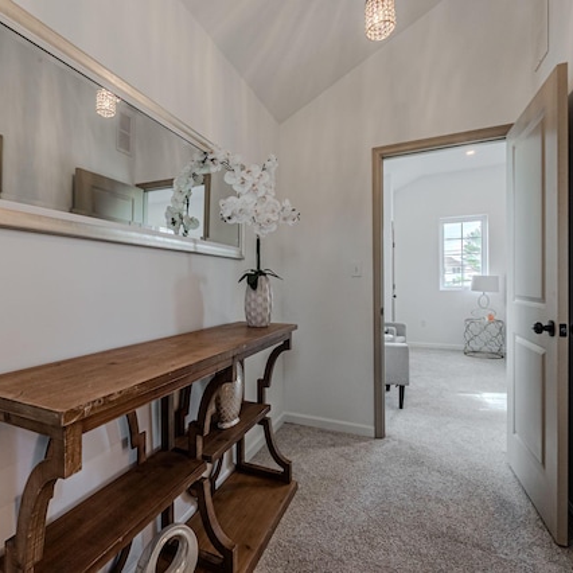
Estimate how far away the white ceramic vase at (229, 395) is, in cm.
164.1
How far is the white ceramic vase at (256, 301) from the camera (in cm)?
181.0
